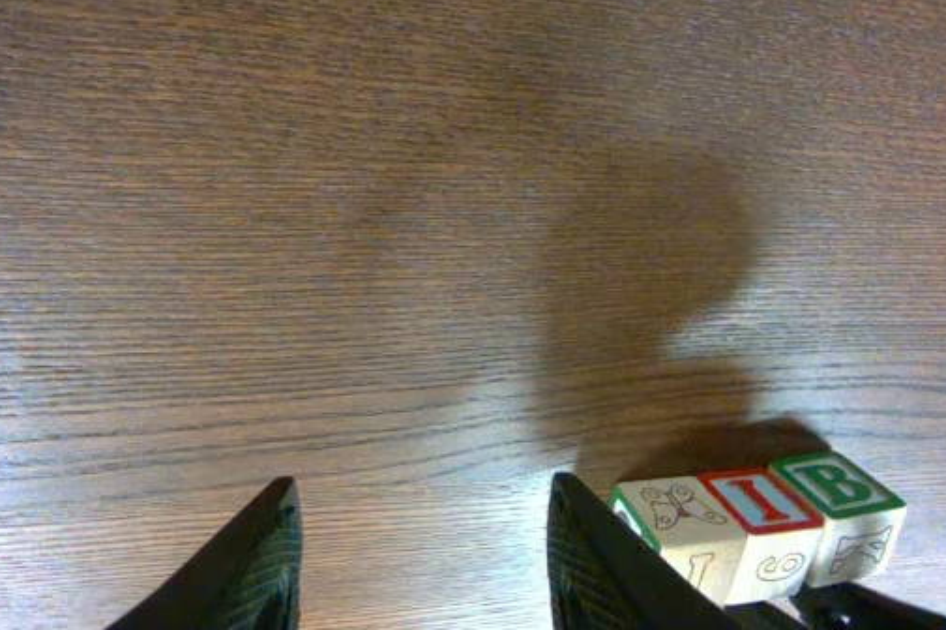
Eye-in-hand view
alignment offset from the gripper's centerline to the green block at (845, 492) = Right 5.6 inches, then down 3.1 inches
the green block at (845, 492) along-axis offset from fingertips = 3.3 inches
